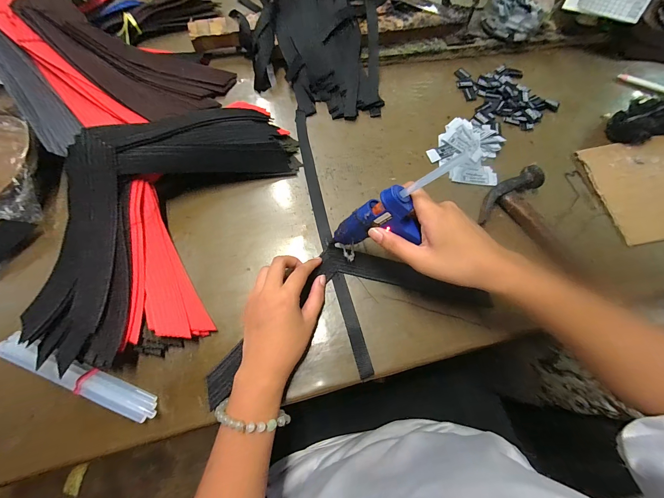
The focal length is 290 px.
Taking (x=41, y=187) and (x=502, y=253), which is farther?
(x=41, y=187)

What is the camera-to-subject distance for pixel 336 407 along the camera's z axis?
43.6 centimetres

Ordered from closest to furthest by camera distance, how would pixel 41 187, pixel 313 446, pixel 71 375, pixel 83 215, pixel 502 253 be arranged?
pixel 502 253 < pixel 71 375 < pixel 83 215 < pixel 41 187 < pixel 313 446

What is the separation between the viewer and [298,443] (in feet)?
1.366

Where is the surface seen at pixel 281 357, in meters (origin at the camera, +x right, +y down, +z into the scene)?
(-0.049, 0.105, 0.280)

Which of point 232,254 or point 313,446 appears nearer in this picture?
point 232,254

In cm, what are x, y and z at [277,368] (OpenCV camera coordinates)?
(-5.2, 11.5, 27.8)

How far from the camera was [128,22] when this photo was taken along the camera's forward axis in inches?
17.86

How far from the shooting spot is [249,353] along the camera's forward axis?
28.8 cm

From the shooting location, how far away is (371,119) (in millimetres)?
446

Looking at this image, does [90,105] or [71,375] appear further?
[90,105]

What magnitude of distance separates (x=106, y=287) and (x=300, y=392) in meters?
0.237

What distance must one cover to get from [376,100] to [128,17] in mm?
411

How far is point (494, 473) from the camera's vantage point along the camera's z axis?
216 mm

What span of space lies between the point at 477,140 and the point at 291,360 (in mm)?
391

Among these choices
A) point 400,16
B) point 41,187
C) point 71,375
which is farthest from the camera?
point 400,16

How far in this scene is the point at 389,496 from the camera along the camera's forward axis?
234 mm

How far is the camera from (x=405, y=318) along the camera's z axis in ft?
1.126

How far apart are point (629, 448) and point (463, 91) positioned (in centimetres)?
48.8

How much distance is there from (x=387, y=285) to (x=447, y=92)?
342 millimetres

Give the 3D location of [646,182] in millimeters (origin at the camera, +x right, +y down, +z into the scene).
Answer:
(454, -96, 417)

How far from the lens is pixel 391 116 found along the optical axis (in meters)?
0.450

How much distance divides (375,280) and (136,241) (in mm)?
282
